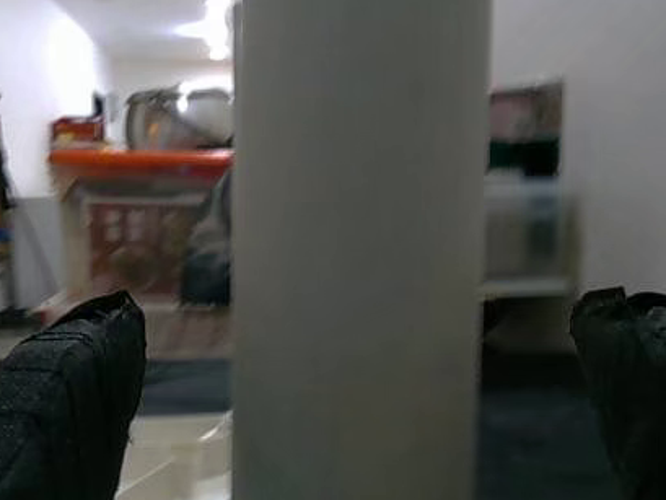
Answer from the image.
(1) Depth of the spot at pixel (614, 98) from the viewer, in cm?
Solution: 86.7
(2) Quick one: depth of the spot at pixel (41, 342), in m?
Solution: 0.082
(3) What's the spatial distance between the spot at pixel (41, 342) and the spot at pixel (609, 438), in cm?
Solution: 7.9
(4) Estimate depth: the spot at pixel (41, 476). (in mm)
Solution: 64
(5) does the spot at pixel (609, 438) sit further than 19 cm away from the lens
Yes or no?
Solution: No
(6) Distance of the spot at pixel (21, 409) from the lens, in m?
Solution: 0.068
